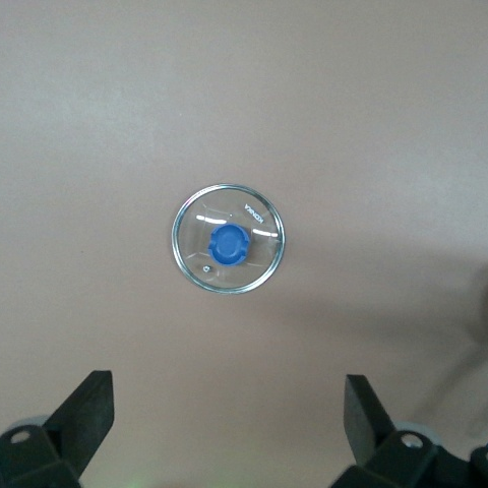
> Would a move to the left bring the gripper in line with the blue knob?
Yes
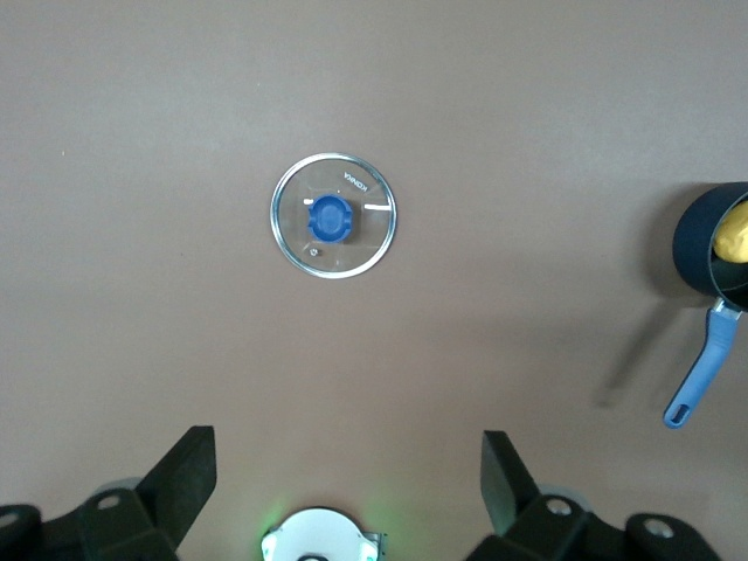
> Would a move to the left bring the gripper in line with the blue knob?
Yes
